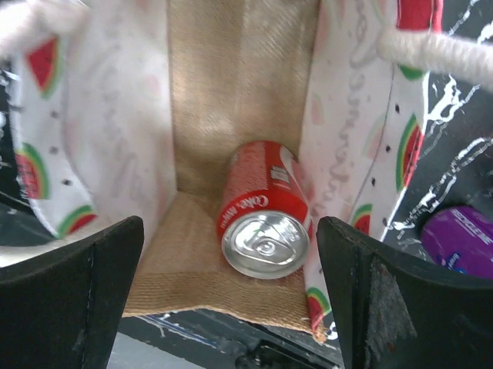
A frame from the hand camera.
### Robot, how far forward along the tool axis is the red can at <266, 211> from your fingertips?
2.1 centimetres

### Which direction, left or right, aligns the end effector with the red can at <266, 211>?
Right

